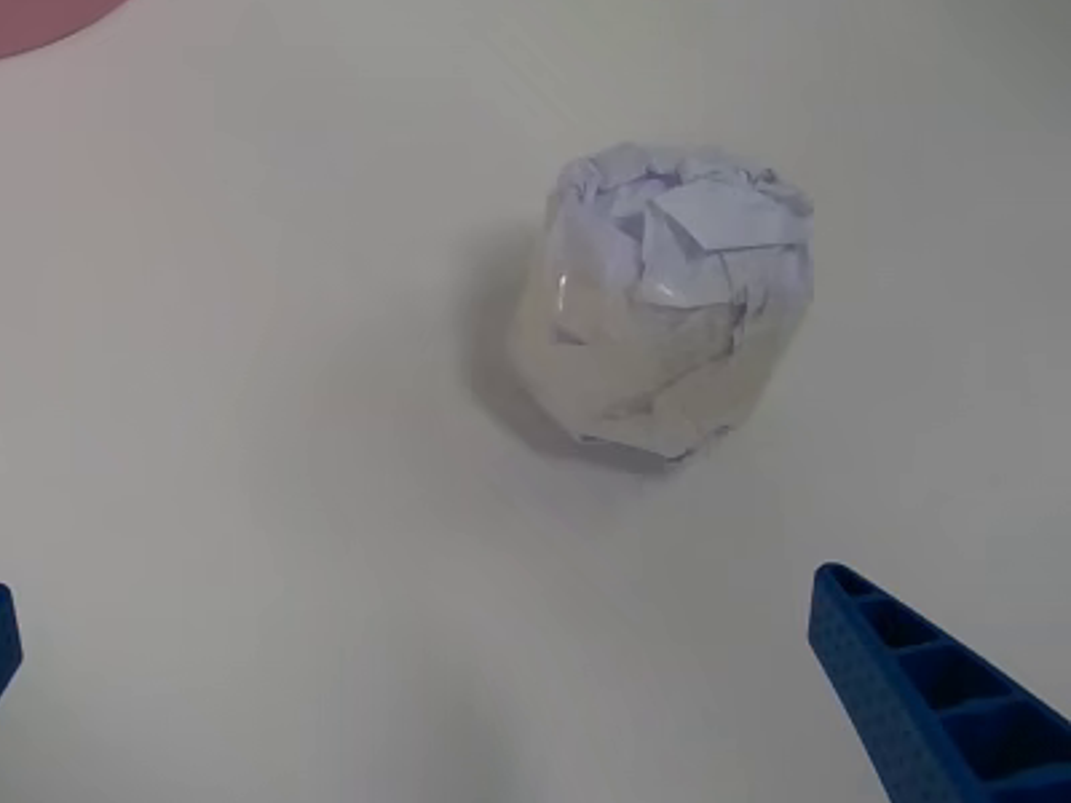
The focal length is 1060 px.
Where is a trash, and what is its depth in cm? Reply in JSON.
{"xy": [643, 298], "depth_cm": 23.5}
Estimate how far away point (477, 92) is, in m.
0.355
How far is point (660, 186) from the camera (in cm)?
24.7
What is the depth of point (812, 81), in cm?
36.6
